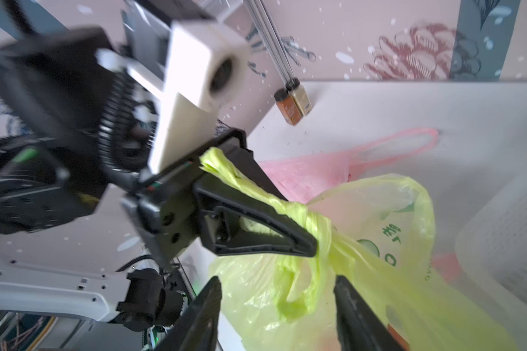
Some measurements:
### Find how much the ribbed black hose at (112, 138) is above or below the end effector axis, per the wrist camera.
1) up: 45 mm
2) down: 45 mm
1)

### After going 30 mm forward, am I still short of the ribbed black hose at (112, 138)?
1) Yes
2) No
1)

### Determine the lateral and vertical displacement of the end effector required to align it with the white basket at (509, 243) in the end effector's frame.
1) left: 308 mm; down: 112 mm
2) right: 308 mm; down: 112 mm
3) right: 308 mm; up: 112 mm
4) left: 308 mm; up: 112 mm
2)

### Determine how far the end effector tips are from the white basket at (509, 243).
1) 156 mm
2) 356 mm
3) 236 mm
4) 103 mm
2)

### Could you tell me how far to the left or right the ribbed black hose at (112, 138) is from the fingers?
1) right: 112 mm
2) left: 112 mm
2)

